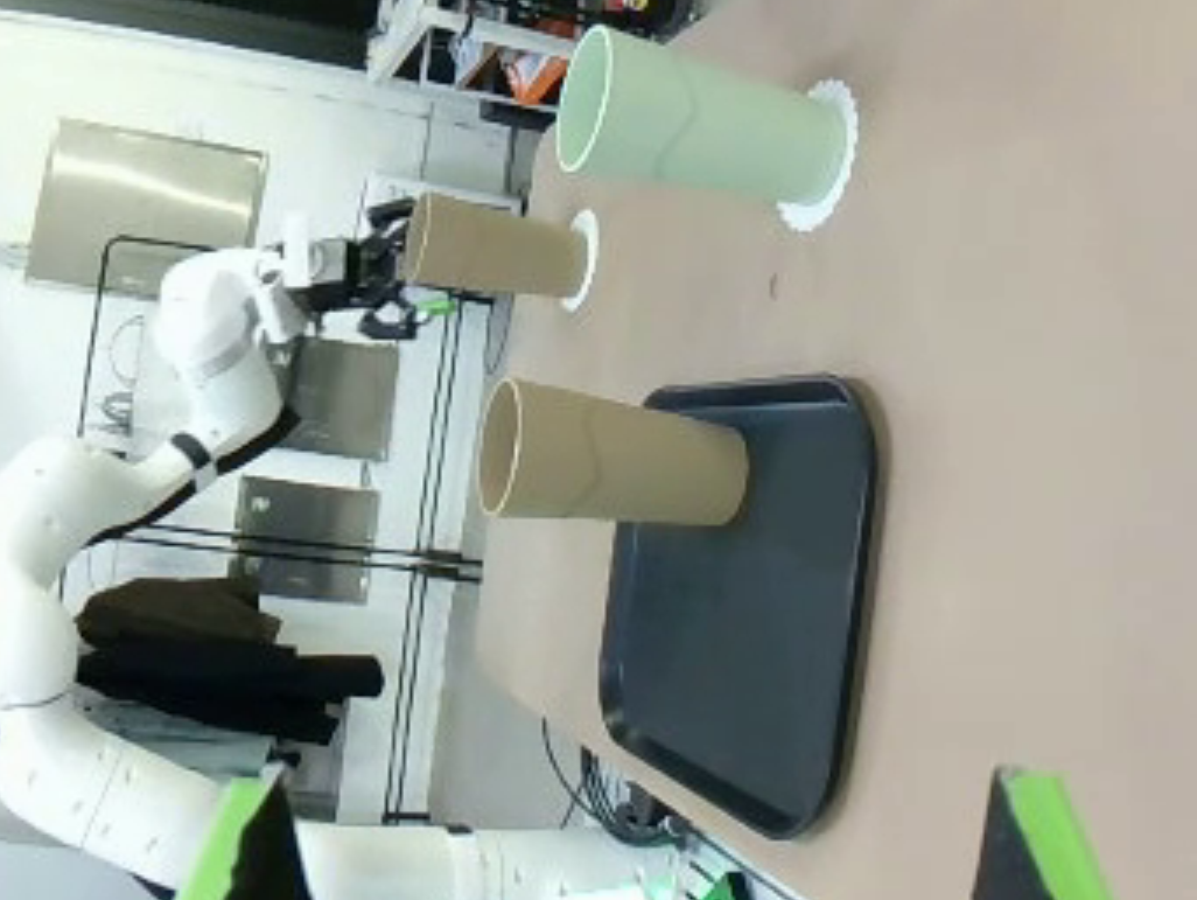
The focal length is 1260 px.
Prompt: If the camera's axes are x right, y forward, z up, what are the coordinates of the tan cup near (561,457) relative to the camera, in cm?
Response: (-0.6, 74.2, -0.1)

